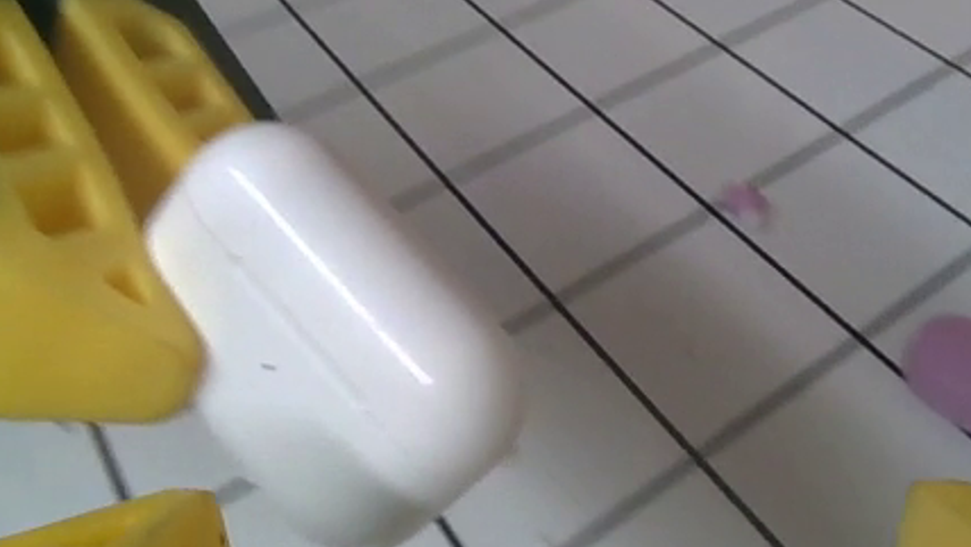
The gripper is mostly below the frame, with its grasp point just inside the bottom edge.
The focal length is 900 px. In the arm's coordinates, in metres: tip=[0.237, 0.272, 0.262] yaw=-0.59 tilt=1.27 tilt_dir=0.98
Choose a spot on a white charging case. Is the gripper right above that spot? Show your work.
White charging case: at (364, 386)
Going straight down, the gripper lands: below the image
Gap right in the image ≈ -0.024 m
Gap up in the image ≈ 0.022 m
Image right, in the arm's axes = (cos(yaw), sin(yaw)) = (cos(-0.59), sin(-0.59)) = (0.831, -0.556)
Image up, in the arm's axes = (-sin(yaw), cos(yaw)) = (0.556, 0.831)
Move = gap right * image right + gap up * image up = -0.024 * (0.831, -0.556) + 0.022 * (0.556, 0.831) = (-0.008, 0.032) m
Target = tip + move = (0.237, 0.272) + (-0.008, 0.032) = (0.229, 0.304) m
Length of the move = sqrt((-0.008)^2 + 0.032^2) = 0.033 m
Lined up (within 0.02 m)? 0.033 >= 0.02, so no
